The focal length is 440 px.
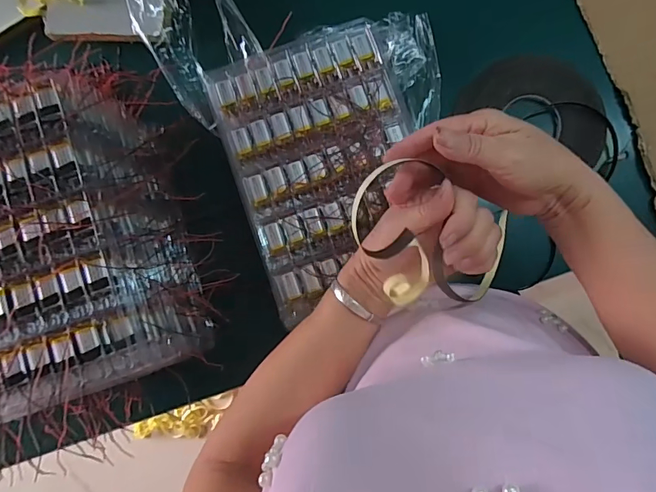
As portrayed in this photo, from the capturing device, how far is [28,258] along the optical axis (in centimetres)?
45.2

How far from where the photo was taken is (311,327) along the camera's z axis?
14.94 inches

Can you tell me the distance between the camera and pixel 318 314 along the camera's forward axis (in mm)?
384

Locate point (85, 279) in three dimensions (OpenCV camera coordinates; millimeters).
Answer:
(-234, 31, 446)

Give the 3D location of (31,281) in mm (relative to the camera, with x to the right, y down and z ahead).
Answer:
(-290, 34, 454)

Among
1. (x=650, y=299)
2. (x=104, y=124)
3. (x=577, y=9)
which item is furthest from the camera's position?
(x=577, y=9)

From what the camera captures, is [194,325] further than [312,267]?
Yes

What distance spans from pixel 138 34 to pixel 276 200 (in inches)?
12.77

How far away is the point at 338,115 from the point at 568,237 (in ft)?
0.964

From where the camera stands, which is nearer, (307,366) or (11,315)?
(307,366)

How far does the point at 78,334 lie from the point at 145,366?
7.0cm

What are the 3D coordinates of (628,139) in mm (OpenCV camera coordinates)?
(399, -142, 555)

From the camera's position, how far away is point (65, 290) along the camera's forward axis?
1.469 ft

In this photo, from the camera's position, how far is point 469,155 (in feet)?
1.002

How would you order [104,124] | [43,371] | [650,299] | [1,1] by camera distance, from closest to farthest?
[650,299]
[43,371]
[104,124]
[1,1]

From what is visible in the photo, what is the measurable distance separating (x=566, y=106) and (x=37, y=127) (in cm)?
61.7

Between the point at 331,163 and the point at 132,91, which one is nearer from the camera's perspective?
the point at 331,163

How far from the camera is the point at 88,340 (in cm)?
44.7

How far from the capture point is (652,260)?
31.4 cm

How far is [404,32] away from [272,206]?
306 mm

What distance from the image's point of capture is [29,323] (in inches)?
18.02

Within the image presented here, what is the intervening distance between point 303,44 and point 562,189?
355 mm

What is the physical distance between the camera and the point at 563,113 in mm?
558
